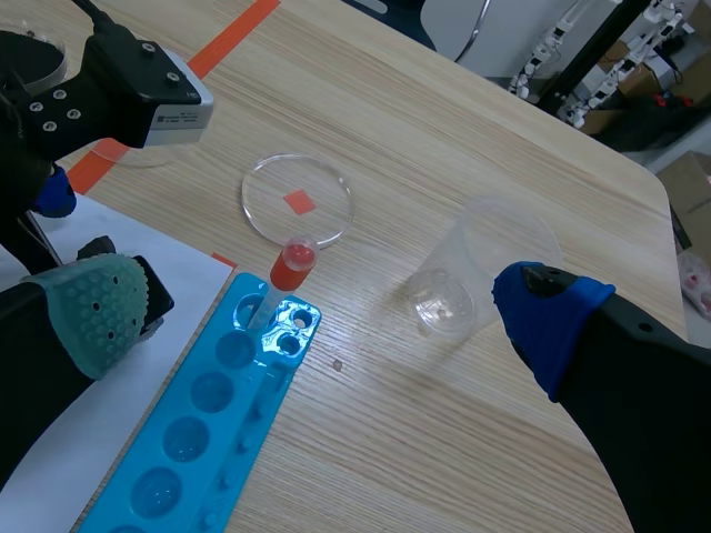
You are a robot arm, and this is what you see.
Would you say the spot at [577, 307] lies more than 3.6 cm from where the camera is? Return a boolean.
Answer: True
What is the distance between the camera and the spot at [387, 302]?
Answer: 33.8 cm
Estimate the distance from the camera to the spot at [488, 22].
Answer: 165.7 cm
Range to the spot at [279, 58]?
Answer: 43.1 cm
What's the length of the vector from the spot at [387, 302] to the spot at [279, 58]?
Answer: 27.3 cm
